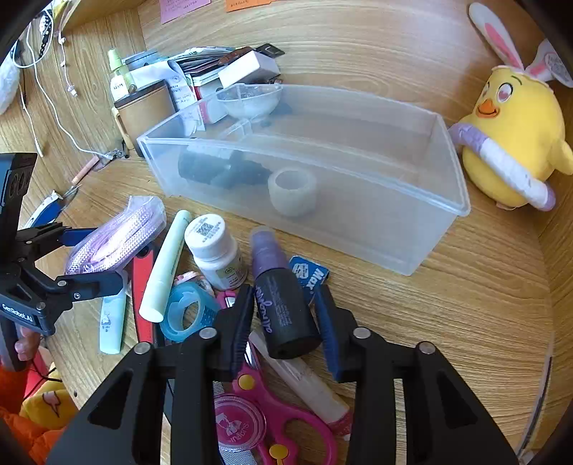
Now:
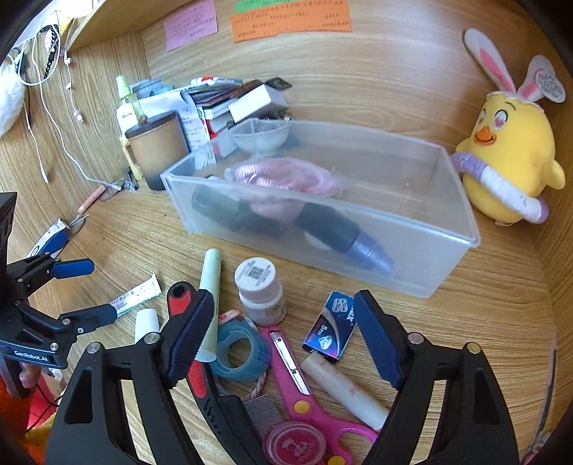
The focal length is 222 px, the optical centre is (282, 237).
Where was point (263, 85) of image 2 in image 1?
[253, 51]
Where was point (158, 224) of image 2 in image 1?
[141, 190]
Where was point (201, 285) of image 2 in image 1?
[163, 245]
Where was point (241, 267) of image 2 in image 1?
[193, 223]
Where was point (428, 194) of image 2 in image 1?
[423, 165]
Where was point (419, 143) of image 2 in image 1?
[412, 109]
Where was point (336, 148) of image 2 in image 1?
[323, 112]
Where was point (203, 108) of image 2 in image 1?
[192, 76]
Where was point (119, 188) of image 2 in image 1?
[111, 157]
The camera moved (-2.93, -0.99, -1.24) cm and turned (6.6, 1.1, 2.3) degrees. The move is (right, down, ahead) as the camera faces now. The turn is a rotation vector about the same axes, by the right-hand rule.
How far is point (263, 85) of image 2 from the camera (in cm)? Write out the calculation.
Same point in image 1: (253, 51)
Lens distortion: too large to triangulate
Depth ≈ 27.6 cm
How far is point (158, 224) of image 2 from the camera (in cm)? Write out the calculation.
Same point in image 1: (141, 190)
Lens distortion: too large to triangulate
Depth ≈ 25.9 cm
